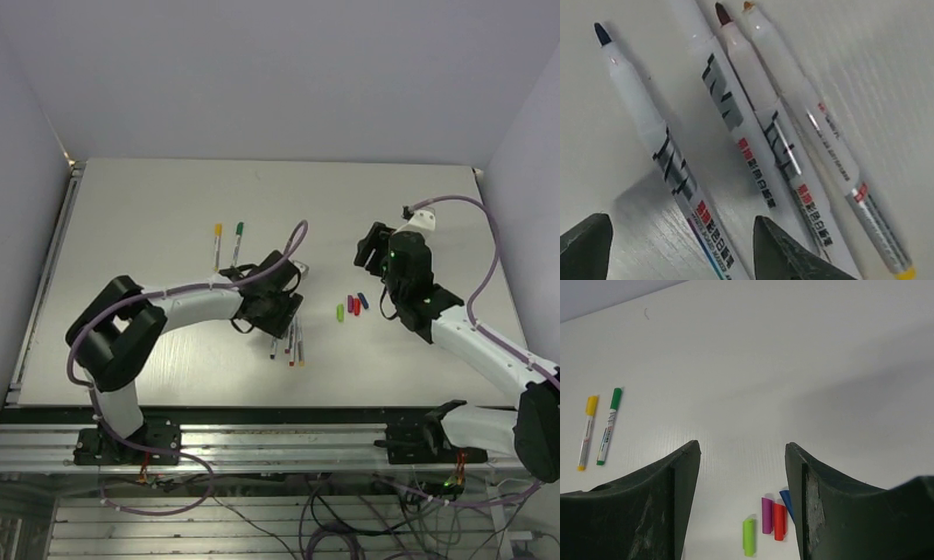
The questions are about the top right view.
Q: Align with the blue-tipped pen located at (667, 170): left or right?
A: Left
